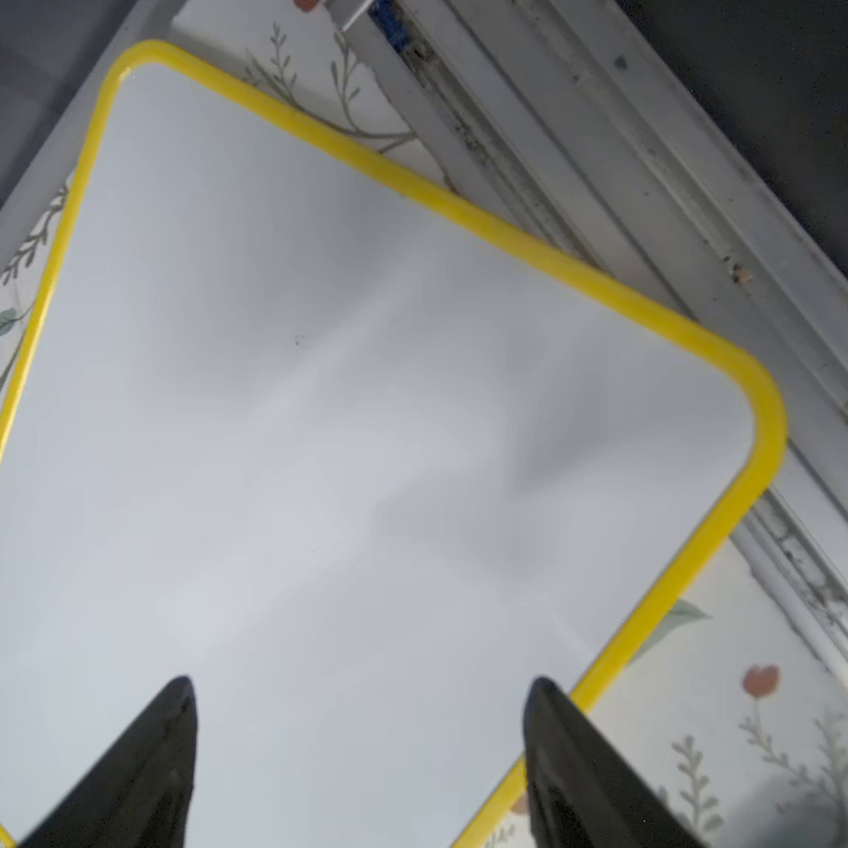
Determine how far the end effector tips are from the yellow-rimmed white whiteboard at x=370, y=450. I need it in inches. Reply in plain English. Answer: roughly 2.5in
